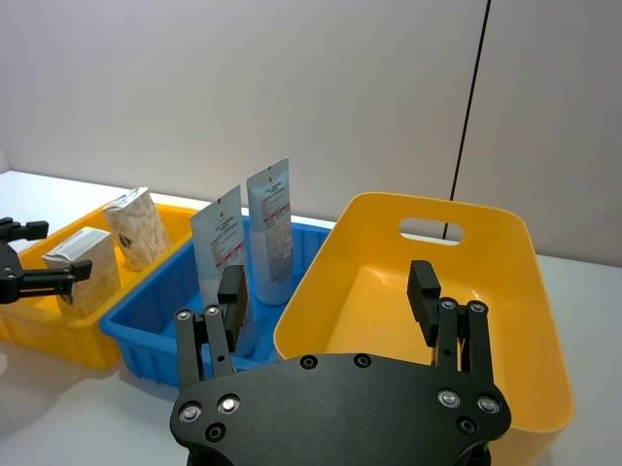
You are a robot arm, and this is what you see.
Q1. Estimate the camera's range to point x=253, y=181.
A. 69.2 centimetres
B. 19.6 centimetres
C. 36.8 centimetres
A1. C. 36.8 centimetres

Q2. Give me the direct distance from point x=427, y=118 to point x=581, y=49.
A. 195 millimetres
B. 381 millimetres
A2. A. 195 millimetres

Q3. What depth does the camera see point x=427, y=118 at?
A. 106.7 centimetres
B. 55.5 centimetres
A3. B. 55.5 centimetres

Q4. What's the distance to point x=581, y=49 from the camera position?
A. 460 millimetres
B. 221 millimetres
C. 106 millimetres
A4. A. 460 millimetres

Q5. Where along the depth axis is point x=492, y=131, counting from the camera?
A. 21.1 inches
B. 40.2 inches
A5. A. 21.1 inches

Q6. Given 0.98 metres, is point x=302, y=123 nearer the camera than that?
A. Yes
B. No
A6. A. Yes

